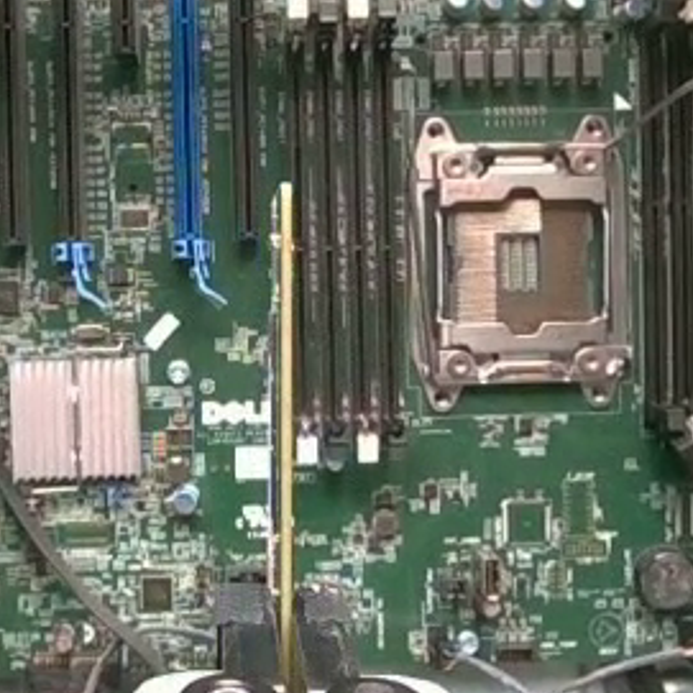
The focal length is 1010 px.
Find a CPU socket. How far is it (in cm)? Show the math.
Pixel: (517, 249)
Endpoints: (516, 145), (521, 382)
Size in pixels = sqrt((521 - 516)^2 + (382 - 145)^2) = 237 px
Physical size ≈ 8.4 cm
Depth = focal length * physical size / size in pixels = 1010 * 8.4 / 237 = 35.8 cm
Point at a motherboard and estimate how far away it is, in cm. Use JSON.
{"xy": [489, 60], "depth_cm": 35.7}
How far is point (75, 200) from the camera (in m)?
0.352
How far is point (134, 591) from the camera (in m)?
0.363
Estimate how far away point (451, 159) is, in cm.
35.4
